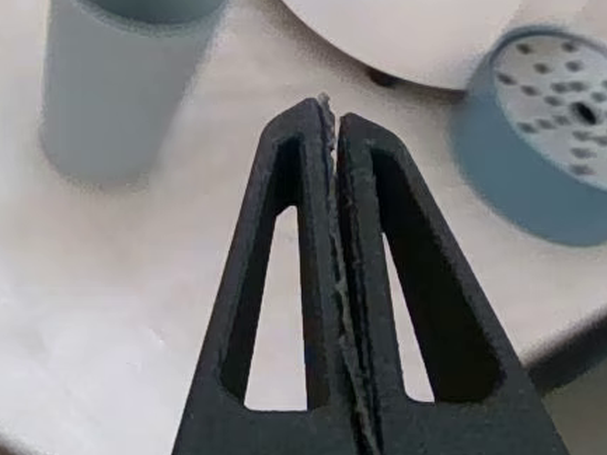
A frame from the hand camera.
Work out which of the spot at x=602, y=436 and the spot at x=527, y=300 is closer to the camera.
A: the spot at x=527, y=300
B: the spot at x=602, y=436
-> A
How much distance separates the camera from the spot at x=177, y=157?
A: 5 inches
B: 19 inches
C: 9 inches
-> B
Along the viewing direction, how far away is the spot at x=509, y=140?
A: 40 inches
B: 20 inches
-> B
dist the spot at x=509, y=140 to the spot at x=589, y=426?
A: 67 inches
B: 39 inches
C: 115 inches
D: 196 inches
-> B
